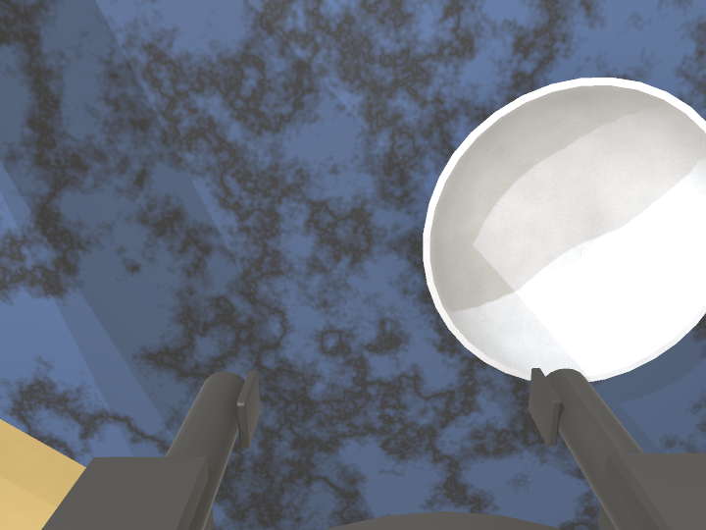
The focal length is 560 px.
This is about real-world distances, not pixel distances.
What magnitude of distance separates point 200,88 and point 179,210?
0.203ft

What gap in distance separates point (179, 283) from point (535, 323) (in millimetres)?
188

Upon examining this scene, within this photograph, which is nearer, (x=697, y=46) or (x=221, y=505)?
(x=697, y=46)

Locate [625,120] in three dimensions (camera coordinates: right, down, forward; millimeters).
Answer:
(123, -65, 251)

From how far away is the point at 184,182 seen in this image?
0.283 metres

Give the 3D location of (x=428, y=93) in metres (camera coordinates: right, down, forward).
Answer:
(0.037, -0.083, 0.269)

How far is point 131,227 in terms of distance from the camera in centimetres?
29.0

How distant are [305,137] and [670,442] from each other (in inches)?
10.63

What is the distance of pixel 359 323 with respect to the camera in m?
0.304

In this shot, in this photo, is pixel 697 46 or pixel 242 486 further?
pixel 242 486

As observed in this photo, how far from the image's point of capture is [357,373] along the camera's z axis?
12.31 inches

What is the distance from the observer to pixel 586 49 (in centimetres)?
26.3

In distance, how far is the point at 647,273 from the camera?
276mm

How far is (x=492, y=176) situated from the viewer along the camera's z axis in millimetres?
275

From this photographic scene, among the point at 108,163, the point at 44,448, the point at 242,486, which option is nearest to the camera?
the point at 108,163

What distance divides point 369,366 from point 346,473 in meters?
0.072

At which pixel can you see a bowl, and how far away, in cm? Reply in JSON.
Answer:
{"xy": [573, 230], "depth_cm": 28.4}

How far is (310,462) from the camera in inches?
12.99
